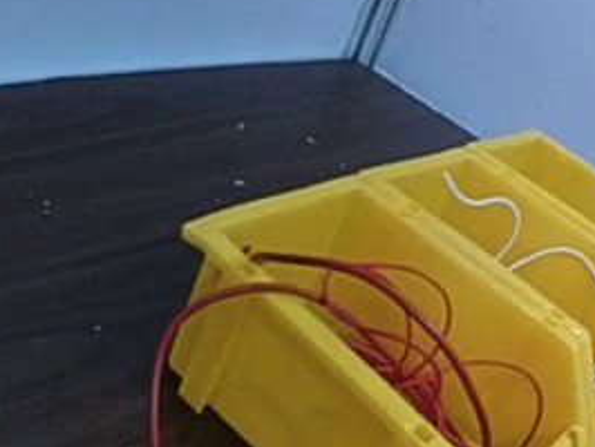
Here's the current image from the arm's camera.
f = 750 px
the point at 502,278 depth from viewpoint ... 33.6 cm
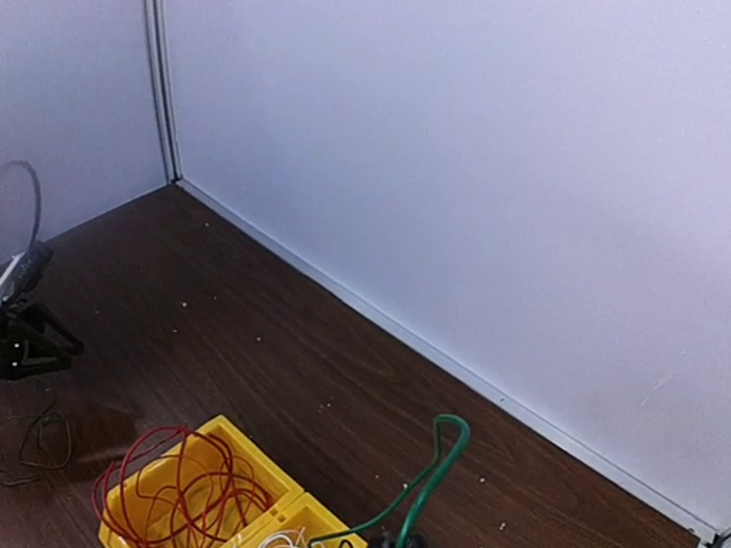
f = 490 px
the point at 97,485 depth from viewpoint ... 44.8 cm
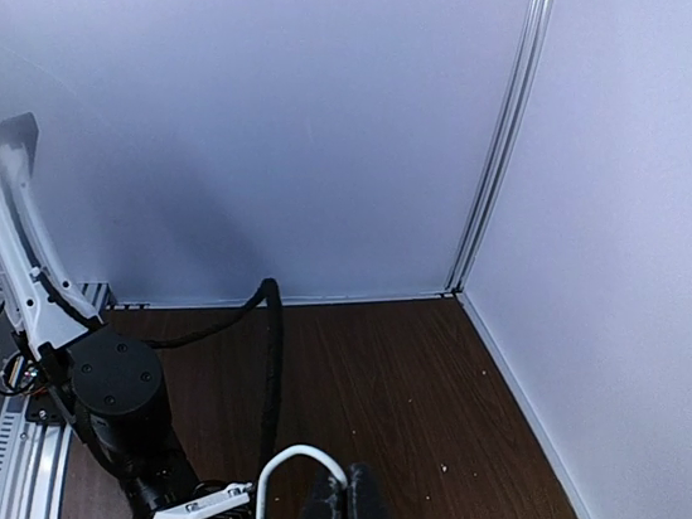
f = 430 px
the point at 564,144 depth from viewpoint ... 59.5 cm
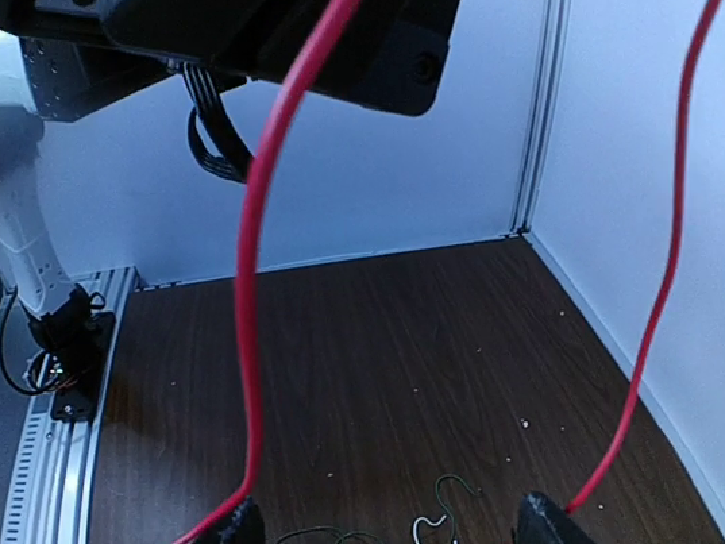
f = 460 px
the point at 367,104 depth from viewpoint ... 9.0 cm
